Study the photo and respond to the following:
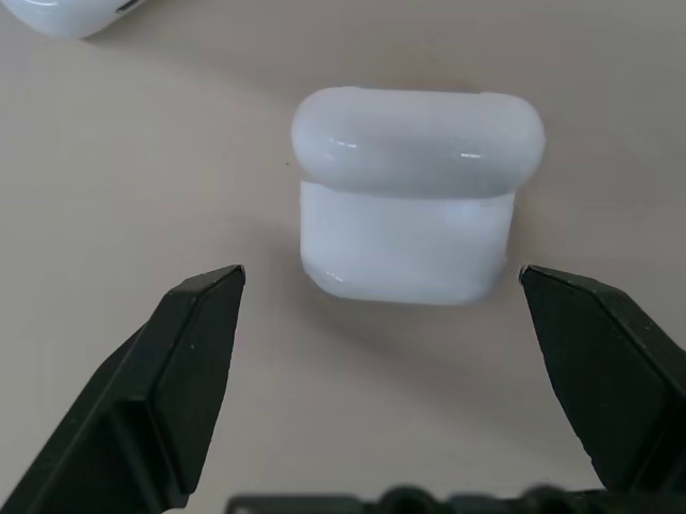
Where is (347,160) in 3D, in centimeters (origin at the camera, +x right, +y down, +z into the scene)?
(0.1, -1.9, 8.2)

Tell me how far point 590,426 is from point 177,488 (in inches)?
2.85

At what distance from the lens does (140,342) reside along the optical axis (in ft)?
0.217

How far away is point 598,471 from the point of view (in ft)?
0.238

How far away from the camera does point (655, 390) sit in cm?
6.1

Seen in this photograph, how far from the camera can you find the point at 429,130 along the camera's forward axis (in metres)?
0.078

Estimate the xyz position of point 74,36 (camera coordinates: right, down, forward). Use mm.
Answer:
(-66, -55, 101)

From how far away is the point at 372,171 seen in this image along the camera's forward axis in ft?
0.271

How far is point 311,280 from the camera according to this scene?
0.359 ft

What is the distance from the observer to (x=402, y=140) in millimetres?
79

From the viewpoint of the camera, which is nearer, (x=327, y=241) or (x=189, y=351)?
(x=189, y=351)

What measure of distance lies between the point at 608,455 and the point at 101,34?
5.80 inches

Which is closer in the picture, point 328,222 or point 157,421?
point 157,421

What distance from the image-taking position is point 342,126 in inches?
3.15

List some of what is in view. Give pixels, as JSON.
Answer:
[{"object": "closed white case", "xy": [413, 197]}]

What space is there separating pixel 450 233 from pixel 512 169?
0.022 metres

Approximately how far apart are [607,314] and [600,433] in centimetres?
2.1
